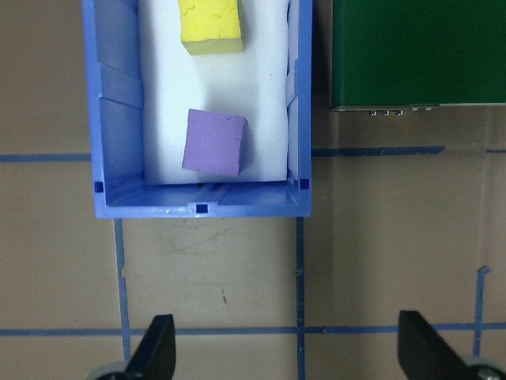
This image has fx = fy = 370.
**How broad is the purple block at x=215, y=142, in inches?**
around 2.4 inches

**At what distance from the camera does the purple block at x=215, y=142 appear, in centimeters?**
around 37.9 centimeters

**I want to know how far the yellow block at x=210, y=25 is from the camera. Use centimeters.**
around 36.4 centimeters

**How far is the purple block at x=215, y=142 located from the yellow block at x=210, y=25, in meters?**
around 0.116 meters

